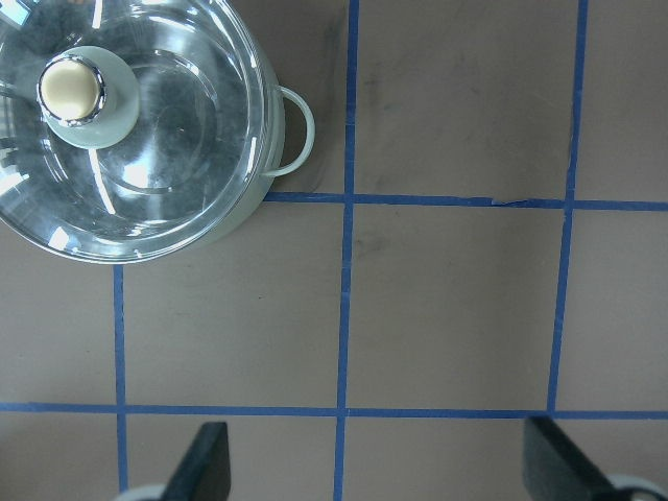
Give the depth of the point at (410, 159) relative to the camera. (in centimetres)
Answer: 51.0 centimetres.
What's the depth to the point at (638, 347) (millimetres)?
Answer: 541 millimetres.
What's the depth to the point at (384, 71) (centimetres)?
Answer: 49.8 centimetres.
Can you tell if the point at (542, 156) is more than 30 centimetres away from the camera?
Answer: Yep.
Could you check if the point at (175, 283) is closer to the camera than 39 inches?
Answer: Yep.
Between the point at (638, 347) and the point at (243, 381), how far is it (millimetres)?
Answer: 444 millimetres.
